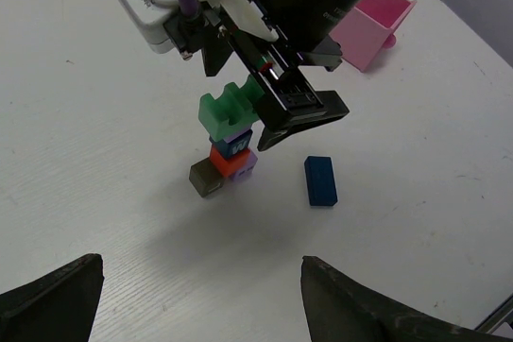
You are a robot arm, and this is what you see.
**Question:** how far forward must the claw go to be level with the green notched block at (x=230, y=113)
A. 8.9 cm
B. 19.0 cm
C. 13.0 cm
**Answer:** B

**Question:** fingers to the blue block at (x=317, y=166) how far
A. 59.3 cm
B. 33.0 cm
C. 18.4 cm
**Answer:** B

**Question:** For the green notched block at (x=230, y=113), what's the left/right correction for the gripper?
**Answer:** right by 1.8 cm

